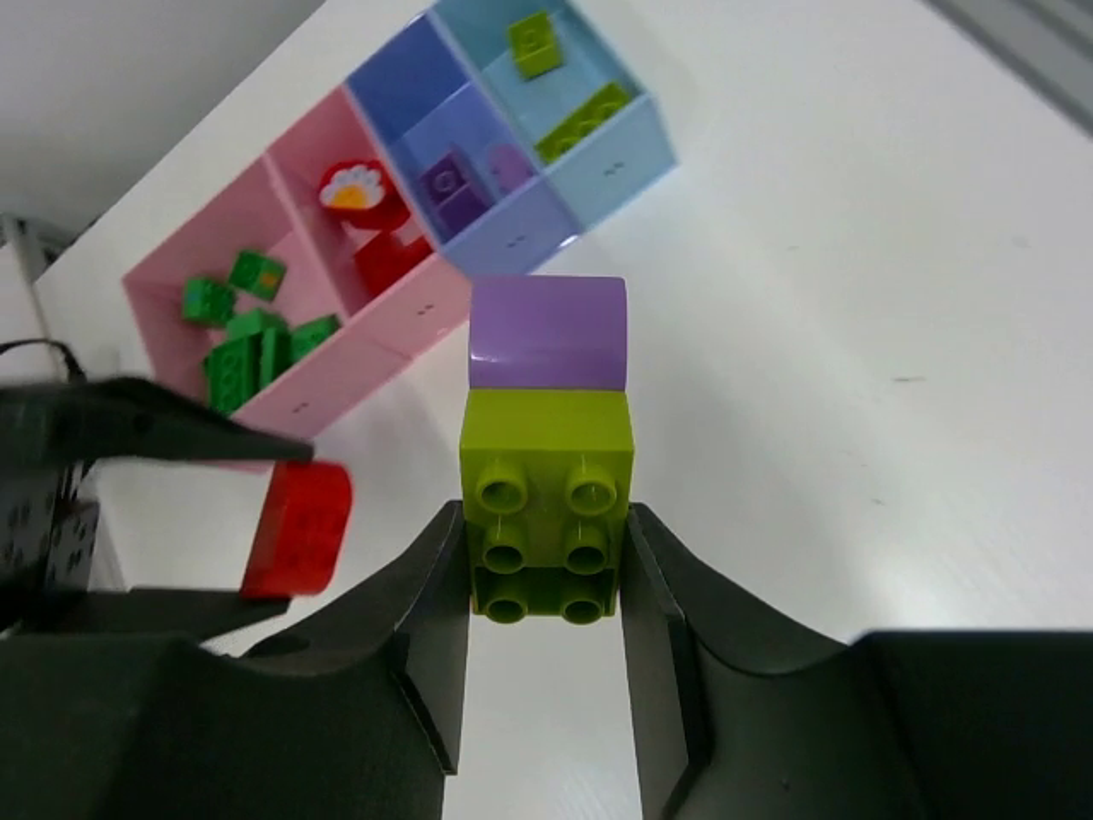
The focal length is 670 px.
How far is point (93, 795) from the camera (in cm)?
3.0
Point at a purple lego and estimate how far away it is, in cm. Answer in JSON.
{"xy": [543, 332], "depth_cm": 13.4}
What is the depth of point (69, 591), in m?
0.253
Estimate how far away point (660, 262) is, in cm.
42.4
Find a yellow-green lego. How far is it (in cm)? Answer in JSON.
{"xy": [543, 453], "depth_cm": 12.1}
